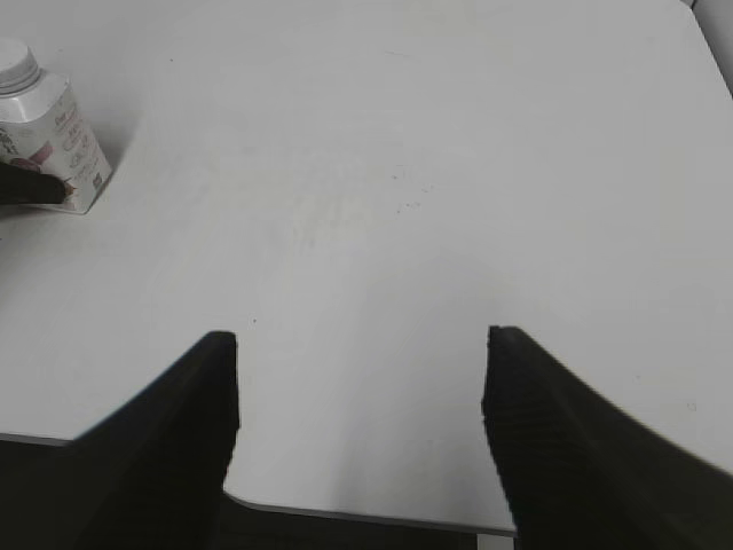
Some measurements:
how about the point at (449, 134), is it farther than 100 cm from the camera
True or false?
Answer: false
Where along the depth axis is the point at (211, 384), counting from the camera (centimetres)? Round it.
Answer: 10 cm
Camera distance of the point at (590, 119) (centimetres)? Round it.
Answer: 52 cm
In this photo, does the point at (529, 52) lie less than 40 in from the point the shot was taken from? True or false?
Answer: true
